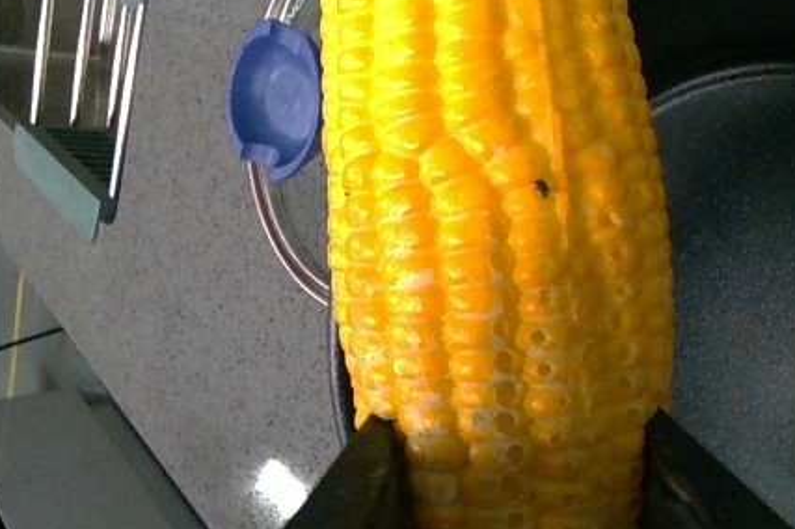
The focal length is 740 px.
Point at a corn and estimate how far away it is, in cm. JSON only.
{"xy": [501, 276], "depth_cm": 8.5}
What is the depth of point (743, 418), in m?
0.200
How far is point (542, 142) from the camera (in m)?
0.086
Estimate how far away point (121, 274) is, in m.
0.495
